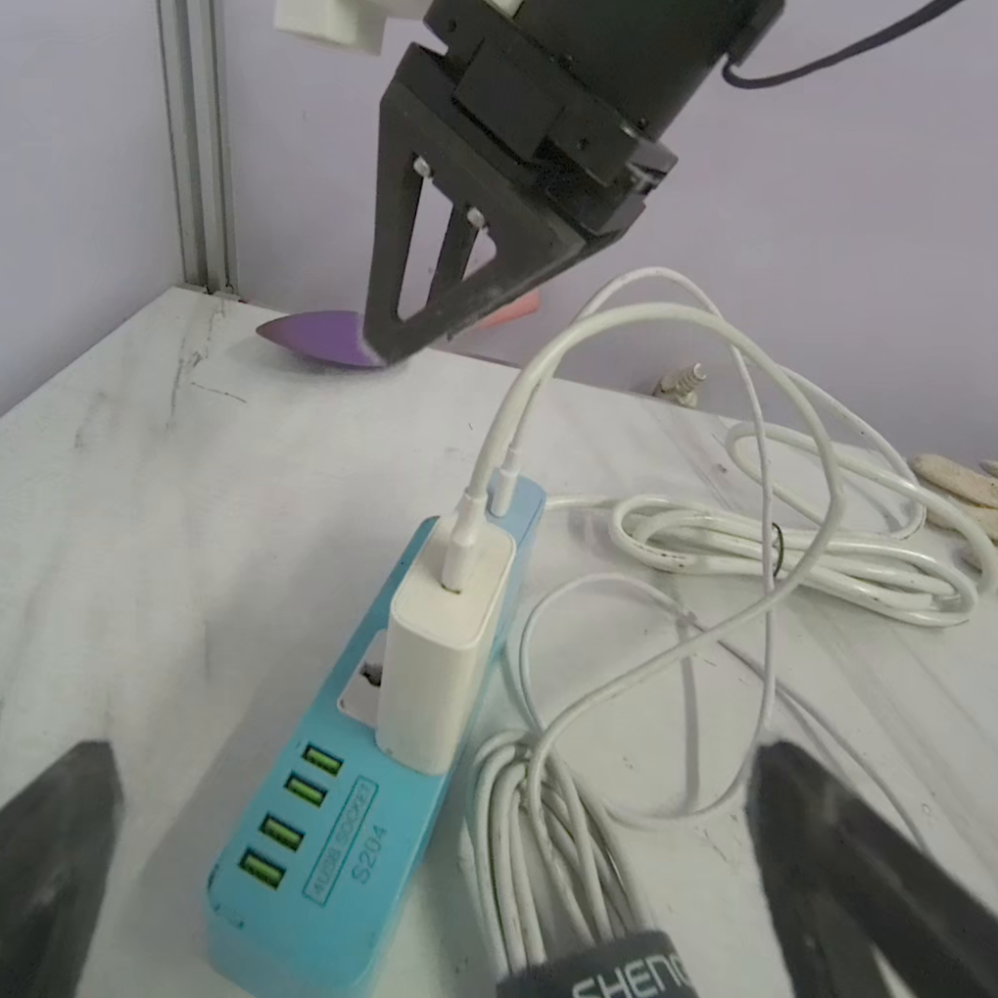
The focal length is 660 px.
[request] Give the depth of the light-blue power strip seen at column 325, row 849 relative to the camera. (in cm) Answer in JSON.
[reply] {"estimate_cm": 19.1}
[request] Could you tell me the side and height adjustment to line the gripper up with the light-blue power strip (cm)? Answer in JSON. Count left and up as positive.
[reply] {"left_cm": 3.6, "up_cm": -10.5}
